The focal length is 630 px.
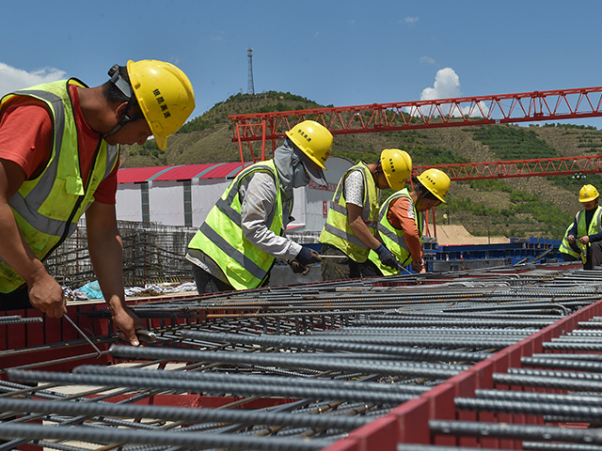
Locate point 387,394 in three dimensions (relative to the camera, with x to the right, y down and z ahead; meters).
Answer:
(0.14, 0.28, 1.05)

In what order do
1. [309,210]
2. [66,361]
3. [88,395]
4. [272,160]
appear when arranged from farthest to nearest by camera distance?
[309,210] → [272,160] → [66,361] → [88,395]

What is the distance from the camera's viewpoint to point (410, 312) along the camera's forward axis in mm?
2396

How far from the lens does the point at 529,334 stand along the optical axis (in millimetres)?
1664

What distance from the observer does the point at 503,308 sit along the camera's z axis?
91.6 inches

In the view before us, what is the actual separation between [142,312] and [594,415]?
2.06m

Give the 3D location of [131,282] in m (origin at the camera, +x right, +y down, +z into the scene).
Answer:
(-5.36, 1.80, 19.80)

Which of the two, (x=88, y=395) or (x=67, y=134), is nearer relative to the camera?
(x=88, y=395)

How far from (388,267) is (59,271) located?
14.4 metres

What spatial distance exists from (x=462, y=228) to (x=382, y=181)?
54867mm

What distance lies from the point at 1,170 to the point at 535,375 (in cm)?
189

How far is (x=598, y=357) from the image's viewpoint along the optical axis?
1.35 m

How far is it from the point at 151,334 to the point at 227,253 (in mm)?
2101

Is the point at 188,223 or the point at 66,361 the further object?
the point at 188,223

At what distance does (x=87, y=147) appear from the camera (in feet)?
8.87

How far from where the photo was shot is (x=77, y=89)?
264cm

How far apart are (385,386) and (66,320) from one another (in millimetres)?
1874

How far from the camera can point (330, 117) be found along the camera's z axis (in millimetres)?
40071

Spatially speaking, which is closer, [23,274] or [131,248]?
[23,274]

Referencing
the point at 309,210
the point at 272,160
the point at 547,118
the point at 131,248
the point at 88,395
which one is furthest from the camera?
the point at 547,118

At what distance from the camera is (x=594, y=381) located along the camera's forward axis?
3.69 ft

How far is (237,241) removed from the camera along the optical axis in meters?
4.44

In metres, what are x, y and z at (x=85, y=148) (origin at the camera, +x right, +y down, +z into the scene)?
(-0.93, -0.33, 2.69)
